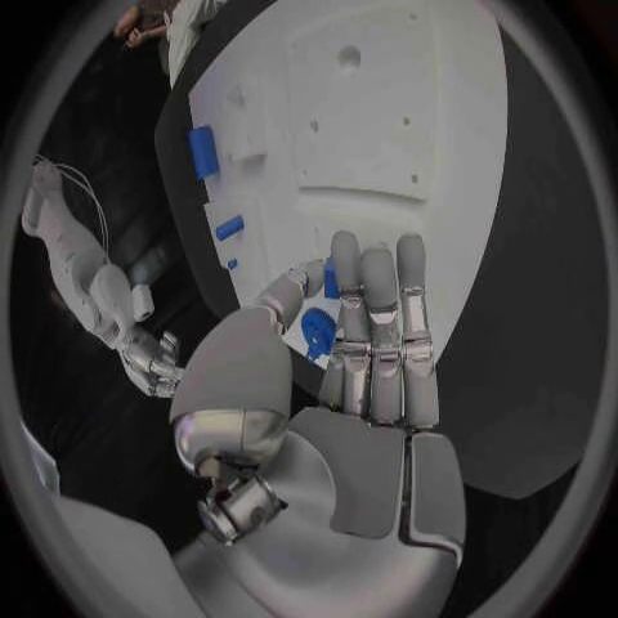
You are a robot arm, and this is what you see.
straight-line distance pixel (296, 205) to the small blue peg at (229, 228) ... 9.0 cm.
farthest of the small blue peg at (229, 228) and pixel (280, 133) ... The small blue peg at (229, 228).
sensor-to-pixel (268, 260) distance ... 21.8 cm.
Distance (pixel (280, 133), pixel (362, 131)) ... 8.0 cm.
pixel (362, 131) camera depth ... 9.5 cm.
camera distance difference pixel (165, 313) vs pixel (296, 205) ... 93.3 cm.
sensor-to-pixel (447, 345) distance ... 14.8 cm.
pixel (332, 202) distance from lens ... 13.9 cm.
